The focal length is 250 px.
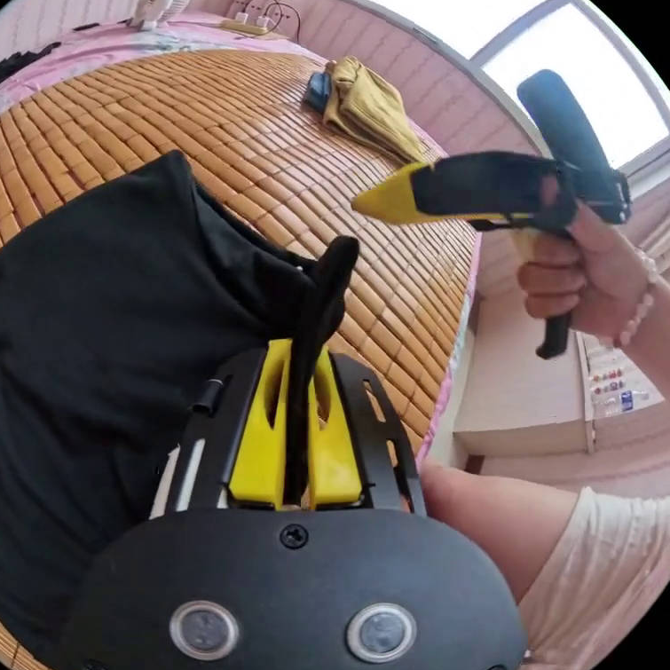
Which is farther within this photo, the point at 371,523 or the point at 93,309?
the point at 93,309

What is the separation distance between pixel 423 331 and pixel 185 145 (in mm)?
501

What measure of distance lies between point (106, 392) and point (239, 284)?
0.17m

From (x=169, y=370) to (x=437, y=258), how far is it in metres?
0.55

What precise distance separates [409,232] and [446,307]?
171mm

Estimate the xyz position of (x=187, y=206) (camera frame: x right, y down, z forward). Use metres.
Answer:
(-0.161, -0.147, 0.230)

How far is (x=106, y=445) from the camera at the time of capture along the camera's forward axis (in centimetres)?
14.3

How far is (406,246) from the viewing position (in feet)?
1.56

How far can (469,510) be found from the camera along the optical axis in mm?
340

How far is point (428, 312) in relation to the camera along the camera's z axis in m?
0.44

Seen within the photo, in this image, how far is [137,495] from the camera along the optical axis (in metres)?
0.14

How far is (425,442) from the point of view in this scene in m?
0.36

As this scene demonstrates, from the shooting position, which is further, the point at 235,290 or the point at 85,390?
the point at 235,290

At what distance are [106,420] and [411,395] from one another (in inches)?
14.62

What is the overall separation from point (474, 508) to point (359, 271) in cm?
44.3

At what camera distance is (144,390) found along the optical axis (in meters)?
0.17

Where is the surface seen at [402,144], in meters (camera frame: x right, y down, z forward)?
(0.200, -0.522, 0.570)

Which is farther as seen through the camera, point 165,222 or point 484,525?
point 484,525

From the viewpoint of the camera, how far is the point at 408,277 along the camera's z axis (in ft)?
1.45

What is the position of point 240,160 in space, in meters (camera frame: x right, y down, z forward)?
(-0.146, -0.286, 0.331)

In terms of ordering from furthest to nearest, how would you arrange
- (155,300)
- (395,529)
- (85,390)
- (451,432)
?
(451,432)
(155,300)
(85,390)
(395,529)

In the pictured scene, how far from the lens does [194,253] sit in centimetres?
23.3

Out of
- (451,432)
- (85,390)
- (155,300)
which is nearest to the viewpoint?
(85,390)
